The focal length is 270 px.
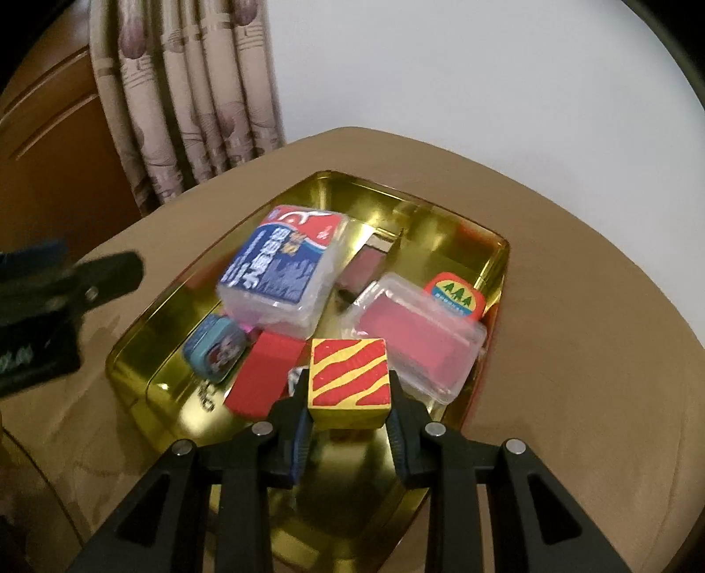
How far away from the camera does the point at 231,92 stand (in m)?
0.517

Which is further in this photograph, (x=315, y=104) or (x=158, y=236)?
(x=315, y=104)

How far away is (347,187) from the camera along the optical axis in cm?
22.9

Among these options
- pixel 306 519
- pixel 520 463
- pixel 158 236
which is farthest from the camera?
pixel 158 236

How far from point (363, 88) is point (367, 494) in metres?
0.643

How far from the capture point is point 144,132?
42.5 centimetres

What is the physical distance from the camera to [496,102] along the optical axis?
0.959ft

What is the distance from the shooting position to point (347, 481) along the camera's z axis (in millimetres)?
128

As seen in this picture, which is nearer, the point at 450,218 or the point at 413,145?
the point at 450,218

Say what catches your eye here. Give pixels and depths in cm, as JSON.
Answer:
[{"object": "orange tape measure", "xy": [456, 298], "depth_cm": 16.6}, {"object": "gold tin tray", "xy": [450, 221], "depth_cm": 20.1}, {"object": "red-and-yellow striped cube", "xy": [347, 379], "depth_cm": 10.3}, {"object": "blue-red label", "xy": [281, 269], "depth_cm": 14.2}, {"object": "small blue tin", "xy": [215, 348], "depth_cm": 13.8}, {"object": "pink insert", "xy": [419, 337], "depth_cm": 14.8}]

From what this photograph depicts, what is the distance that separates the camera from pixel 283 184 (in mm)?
327

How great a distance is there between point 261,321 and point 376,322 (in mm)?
67

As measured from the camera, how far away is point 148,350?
0.448 ft

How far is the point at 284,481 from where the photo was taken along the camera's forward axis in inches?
2.74

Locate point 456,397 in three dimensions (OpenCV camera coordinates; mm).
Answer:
(56, 47, 127)

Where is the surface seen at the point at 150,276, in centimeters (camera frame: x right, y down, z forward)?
(-20.6, -3.2, 22.9)

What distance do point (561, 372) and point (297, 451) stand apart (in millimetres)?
202

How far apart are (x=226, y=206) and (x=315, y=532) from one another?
339 millimetres
